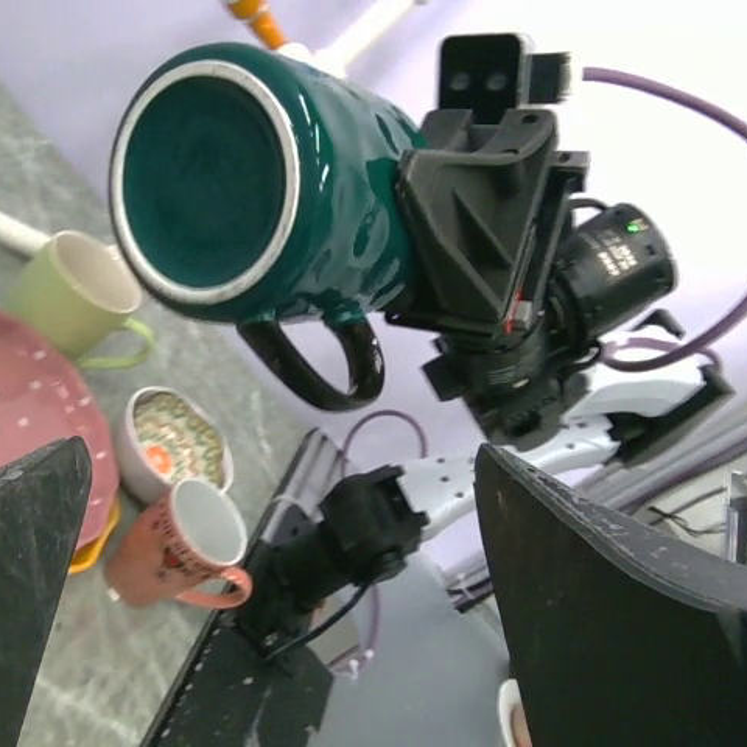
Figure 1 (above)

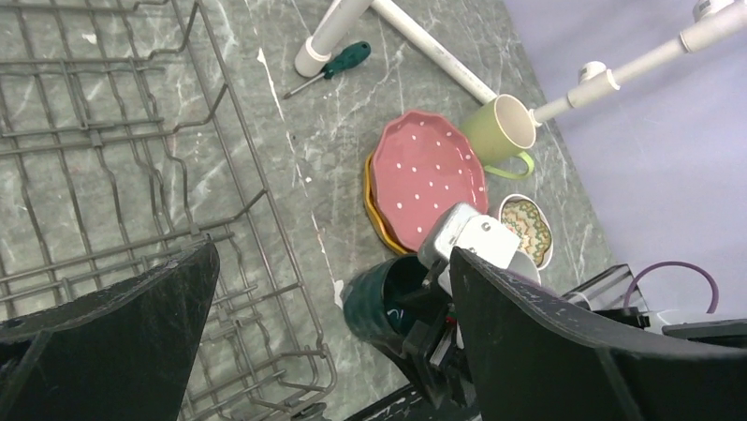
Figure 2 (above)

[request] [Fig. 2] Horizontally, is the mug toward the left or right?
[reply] right
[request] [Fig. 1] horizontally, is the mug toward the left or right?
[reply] left
